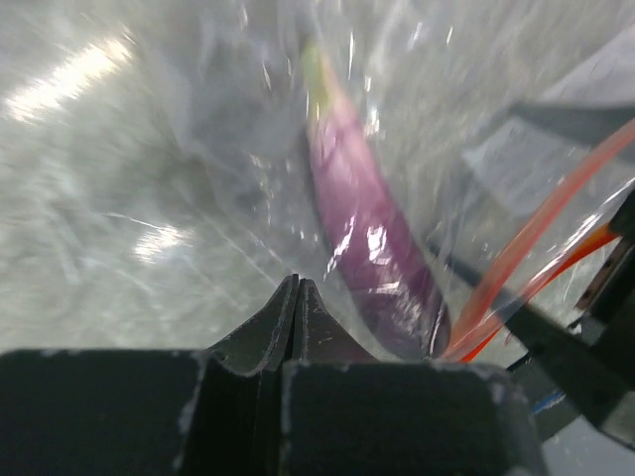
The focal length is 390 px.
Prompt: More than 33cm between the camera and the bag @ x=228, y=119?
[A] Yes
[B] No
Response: [B]

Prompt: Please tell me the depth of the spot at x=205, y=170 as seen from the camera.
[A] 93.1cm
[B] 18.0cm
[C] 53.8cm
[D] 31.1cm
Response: [B]

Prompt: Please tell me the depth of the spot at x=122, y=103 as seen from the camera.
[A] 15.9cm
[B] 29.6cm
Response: [A]

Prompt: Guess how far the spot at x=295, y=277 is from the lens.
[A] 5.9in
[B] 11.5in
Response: [A]

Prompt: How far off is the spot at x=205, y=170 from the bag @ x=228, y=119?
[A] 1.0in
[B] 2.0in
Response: [A]

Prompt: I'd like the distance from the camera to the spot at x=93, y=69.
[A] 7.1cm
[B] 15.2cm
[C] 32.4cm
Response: [B]

